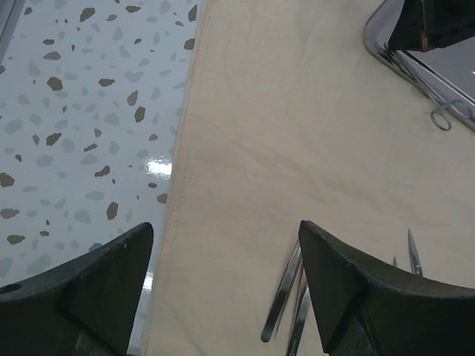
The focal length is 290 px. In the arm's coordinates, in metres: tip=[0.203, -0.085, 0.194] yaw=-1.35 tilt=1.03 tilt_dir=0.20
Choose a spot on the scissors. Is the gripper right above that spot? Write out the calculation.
Scissors: at (416, 267)
Where the gripper would land: (228, 232)
Error right in the picture ≈ 0.215 m
Error up in the picture ≈ -0.040 m
Picture right, in the arm's axes = (cos(yaw), sin(yaw)) = (cos(-1.35), sin(-1.35)) = (0.219, -0.976)
Picture up, in the arm's axes = (-sin(yaw), cos(yaw)) = (0.976, 0.219)
Move = error right × picture right + error up × picture up = 0.215 × (0.219, -0.976) + (-0.040) × (0.976, 0.219) = (0.008, -0.219) m
New position = tip + move = (0.203, -0.085) + (0.008, -0.219) = (0.211, -0.304) m
Length of the move = √(0.008² + (-0.219)²) = 0.219 m
Lined up (within 0.02 m)? 0.219 ≥ 0.02, so no
